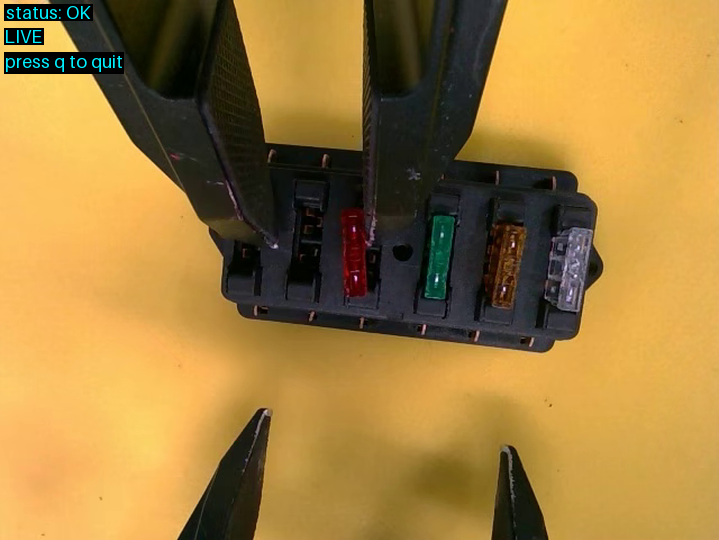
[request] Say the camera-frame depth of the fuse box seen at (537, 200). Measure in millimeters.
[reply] The camera is separated from the fuse box seen at (537, 200) by 103 millimetres.
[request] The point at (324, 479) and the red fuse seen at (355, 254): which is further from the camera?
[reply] Comparing the red fuse seen at (355, 254) and the point at (324, 479), the more distant object is the point at (324, 479).
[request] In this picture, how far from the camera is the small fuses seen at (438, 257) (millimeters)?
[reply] The small fuses seen at (438, 257) sit 102 millimetres from the camera.
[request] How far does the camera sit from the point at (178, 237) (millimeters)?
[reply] In camera coordinates, the point at (178, 237) has a depth of 139 millimetres.
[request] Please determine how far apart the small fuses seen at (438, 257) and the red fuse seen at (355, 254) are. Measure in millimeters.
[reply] The real-world distance between the small fuses seen at (438, 257) and the red fuse seen at (355, 254) is approximately 20 millimetres.
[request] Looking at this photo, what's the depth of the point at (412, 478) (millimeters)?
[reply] The point at (412, 478) has a depth from the camera of 149 millimetres.
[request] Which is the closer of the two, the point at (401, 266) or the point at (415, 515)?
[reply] Between the point at (401, 266) and the point at (415, 515), the one that comes first in depth is the point at (401, 266).
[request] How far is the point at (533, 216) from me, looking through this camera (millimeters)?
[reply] By my estimate, the point at (533, 216) is 104 millimetres from the camera.
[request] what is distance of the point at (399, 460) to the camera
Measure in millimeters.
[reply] The point at (399, 460) lies at roughly 149 millimetres from the camera.
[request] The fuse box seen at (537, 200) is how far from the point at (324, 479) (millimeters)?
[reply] The actual distance between the point at (324, 479) and the fuse box seen at (537, 200) is close to 116 millimetres.
